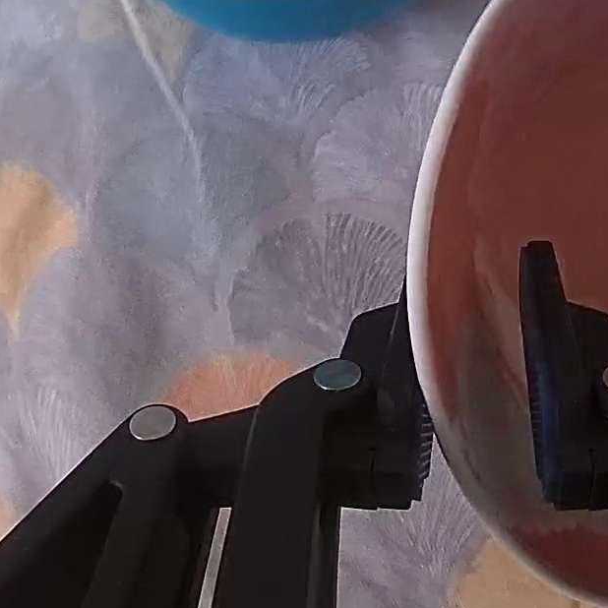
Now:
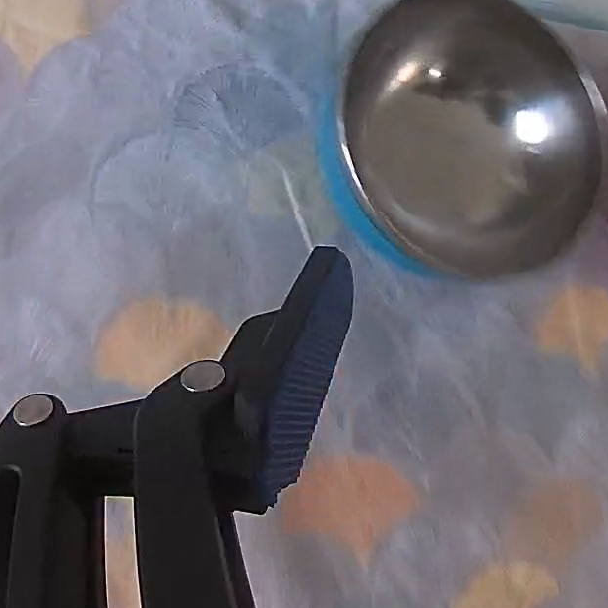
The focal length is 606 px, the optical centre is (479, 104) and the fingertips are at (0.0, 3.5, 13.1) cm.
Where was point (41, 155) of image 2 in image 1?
out of view
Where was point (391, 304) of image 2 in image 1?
[271, 117]
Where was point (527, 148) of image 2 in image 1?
out of view
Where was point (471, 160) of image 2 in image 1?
out of view
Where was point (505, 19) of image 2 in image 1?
out of view
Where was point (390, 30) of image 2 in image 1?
out of view
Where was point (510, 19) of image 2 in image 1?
out of view
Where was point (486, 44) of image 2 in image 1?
out of view
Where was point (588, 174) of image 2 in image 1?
out of view
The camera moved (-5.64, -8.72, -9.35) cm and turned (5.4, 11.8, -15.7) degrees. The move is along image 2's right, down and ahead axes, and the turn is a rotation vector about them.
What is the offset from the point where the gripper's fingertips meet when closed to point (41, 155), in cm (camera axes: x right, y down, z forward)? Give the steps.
Match in image 1: out of view, so can't triangulate
Estimated depth ≈ 19.1 cm
Right of the camera ≈ -17.1 cm
Down from the camera ≈ 2.0 cm
From the fingertips = (right, down, depth) - fingertips = (-17.1, 2.0, 19.1) - (0.0, 3.5, 13.1) = (-17.1, -1.5, 6.0) cm
Is that point where the fingertips would close? no
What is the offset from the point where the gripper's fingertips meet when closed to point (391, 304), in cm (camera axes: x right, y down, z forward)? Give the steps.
Match in image 1: (271, 117)
Lens distortion: small
Without the rotation = (271, 117) rotated by (-5.4, -11.8, 15.7) degrees = (116, 97)
Shift in x = 116 - 391 = -275 px
Pixels from centre = 116 - 479 = -363 px
Depth = (focal length * move right - pixels from centre * move ahead) / shift = (606 * (-5.64) - (-363) * (-9.35)) / (-275) = (-3417.84 - 3394.05) / (-275) = -6811.89 / (-275) = 24.8 cm
Right of the camera ≈ -3.8 cm
Down from the camera ≈ 8.6 cm
From the fingertips = (right, down, depth) - fingertips = (-3.8, 8.6, 24.8) - (0.0, 3.5, 13.1) = (-3.8, 5.1, 11.7) cm
Is that point where the fingertips would close? no
